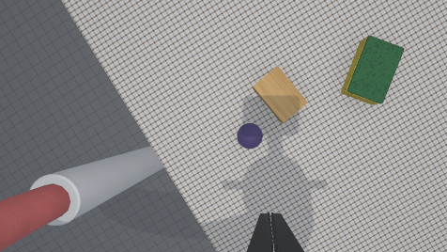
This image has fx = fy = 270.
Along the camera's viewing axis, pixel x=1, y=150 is 46.7 inches out.
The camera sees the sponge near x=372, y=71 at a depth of 16.0 inches.
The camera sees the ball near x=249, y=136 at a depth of 16.7 inches.
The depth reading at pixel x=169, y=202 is 44.2 inches.
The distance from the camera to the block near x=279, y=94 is 16.8 inches.
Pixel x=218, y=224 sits 18.8 inches from the camera.
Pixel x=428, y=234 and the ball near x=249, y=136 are 14.3 inches apart.
